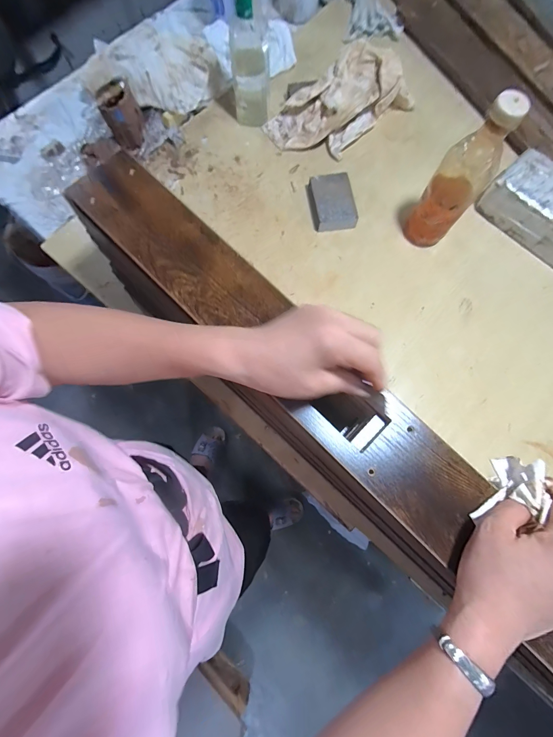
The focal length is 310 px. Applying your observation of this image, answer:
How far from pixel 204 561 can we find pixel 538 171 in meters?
0.781

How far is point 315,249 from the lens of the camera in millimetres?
560

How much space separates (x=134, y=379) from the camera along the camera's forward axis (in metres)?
0.306

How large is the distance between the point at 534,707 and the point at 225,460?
1.462 meters

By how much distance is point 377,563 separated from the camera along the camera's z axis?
1.035 meters

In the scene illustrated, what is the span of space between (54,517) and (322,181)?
61.1cm

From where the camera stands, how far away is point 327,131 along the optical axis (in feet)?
1.945

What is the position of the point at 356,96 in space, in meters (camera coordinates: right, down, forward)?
(0.137, -0.458, 0.560)

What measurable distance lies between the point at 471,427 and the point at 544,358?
18.3 centimetres

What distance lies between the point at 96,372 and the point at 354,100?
61.4 cm

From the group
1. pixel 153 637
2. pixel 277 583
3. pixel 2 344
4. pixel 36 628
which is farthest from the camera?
pixel 277 583

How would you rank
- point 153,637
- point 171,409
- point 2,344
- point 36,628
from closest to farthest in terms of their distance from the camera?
point 36,628 < point 153,637 < point 2,344 < point 171,409

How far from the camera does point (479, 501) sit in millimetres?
268

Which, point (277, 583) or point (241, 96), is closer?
point (241, 96)

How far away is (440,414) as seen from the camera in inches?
18.48

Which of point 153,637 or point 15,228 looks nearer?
point 153,637

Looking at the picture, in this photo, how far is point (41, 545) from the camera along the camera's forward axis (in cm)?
18.1

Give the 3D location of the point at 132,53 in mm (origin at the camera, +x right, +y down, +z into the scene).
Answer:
(-264, -572, 611)

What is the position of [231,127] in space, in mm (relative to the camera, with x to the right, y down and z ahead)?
(-86, -459, 630)

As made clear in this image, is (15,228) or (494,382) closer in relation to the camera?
(494,382)

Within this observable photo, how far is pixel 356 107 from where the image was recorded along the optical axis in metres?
0.578

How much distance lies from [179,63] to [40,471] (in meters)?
0.776

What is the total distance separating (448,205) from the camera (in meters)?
0.474
